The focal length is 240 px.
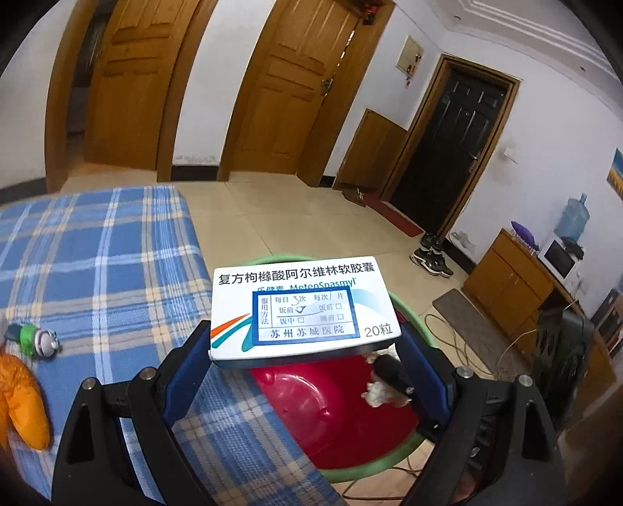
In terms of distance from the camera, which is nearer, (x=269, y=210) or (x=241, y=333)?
(x=241, y=333)

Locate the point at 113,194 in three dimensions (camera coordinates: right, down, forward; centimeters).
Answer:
(-25.4, -8.2, 22.7)

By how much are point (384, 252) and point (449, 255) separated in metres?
0.985

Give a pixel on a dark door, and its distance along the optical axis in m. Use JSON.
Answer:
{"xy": [452, 148], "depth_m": 2.012}

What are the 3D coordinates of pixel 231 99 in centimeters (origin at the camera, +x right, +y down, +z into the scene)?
(-50.5, -103.0, 125.4)

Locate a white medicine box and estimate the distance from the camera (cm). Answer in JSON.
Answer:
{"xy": [302, 308], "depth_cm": 10.5}

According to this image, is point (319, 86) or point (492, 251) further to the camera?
point (319, 86)

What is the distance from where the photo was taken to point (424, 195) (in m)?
2.375

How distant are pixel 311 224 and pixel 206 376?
1.483m

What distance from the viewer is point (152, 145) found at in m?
1.318

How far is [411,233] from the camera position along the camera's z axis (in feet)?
6.985

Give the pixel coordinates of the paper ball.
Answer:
[380, 393]

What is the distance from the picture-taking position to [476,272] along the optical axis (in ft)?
4.756

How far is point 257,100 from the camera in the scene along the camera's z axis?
5.053ft

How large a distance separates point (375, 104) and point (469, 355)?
2.155 m

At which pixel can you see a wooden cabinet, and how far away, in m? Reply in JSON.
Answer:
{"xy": [506, 276], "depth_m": 1.241}

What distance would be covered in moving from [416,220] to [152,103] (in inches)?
107.64

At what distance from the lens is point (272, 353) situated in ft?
0.304

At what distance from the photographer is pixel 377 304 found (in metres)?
0.108

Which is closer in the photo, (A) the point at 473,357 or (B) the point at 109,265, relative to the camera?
(B) the point at 109,265

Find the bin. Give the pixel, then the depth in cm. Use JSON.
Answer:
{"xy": [409, 311], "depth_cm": 26.0}

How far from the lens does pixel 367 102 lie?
70.68 inches

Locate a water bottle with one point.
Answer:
(572,218)
